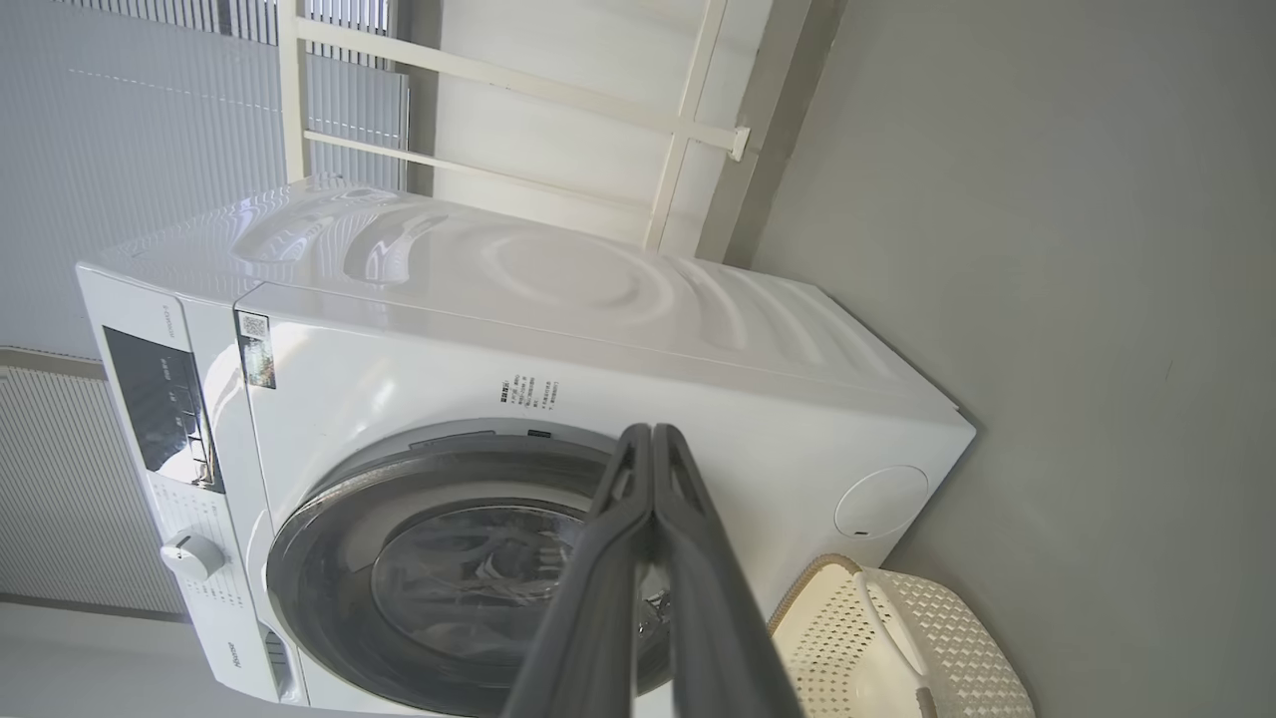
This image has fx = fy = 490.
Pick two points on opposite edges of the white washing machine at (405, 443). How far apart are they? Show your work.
Real size ≈ 82.9 cm
Edges: (161, 534), (817, 290)
Size in pixels = √((817 − 161)² + (534 − 290)²) = 700 px
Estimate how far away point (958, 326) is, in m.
0.556
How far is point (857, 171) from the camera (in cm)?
80.6
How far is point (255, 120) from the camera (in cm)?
106.5
